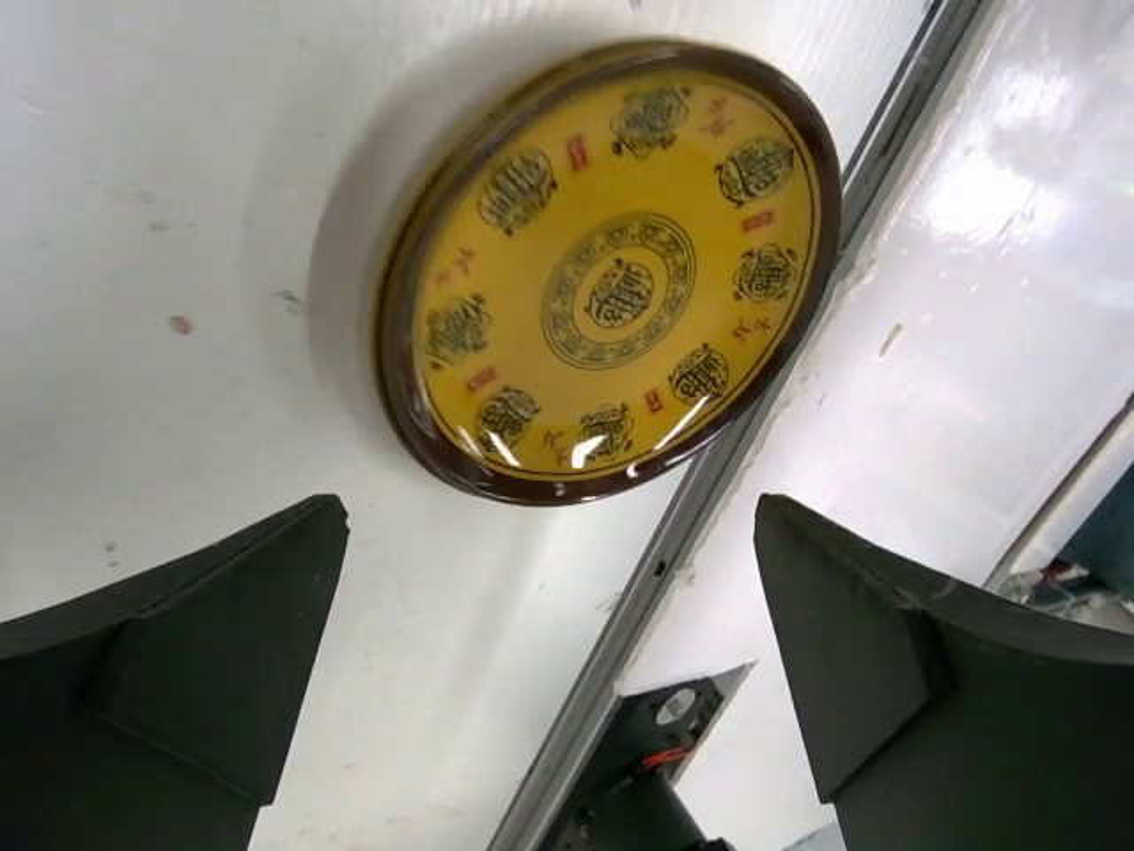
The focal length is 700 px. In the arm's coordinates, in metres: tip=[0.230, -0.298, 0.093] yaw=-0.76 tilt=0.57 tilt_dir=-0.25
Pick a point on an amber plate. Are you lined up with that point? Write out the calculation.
Amber plate: pixel (605, 275)
Going straight down, the gripper lands at: (438, 376)
Gap right in the image ≈ 0.056 m
Gap up in the image ≈ 0.017 m
Image right, in the arm's axes = (cos(yaw), sin(yaw)) = (cos(-0.76), sin(-0.76)) = (0.725, -0.689)
Image up, in the arm's axes = (-sin(yaw), cos(yaw)) = (0.689, 0.725)
Move = gap right * image right + gap up * image up = 0.056 * (0.725, -0.689) + 0.017 * (0.689, 0.725) = (0.052, -0.026) m
Goal = tip + move = (0.230, -0.298) + (0.052, -0.026) = (0.282, -0.324) m
Distance to move = sqrt(0.052^2 + (-0.026)^2) = 0.058 m
Lined up (within 0.02 m)? 0.058 >= 0.02, so no
